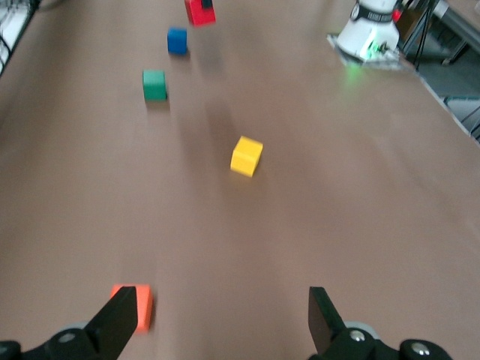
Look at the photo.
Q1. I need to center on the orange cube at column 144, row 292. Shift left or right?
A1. Going by the photo, left.

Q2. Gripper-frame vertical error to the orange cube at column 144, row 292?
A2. The gripper should go 0.110 meters down.

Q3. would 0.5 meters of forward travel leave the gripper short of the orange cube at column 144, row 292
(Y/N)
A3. N

